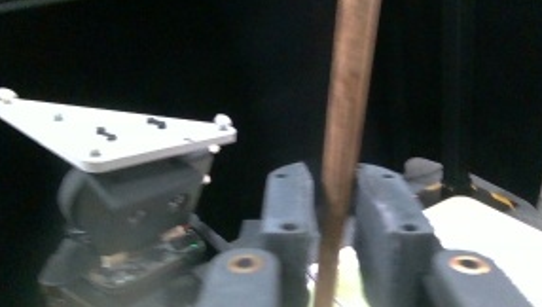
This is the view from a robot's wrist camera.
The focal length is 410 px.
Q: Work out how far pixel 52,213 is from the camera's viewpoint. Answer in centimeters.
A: Roughly 115.9 cm.
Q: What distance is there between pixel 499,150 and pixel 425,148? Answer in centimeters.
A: They're about 35.5 cm apart.
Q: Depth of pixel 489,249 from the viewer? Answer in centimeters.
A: The depth is 49.8 cm.
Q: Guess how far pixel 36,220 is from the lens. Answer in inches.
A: About 45.2 in from the camera.
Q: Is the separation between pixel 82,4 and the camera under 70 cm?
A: no
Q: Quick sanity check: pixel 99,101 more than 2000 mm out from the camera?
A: no
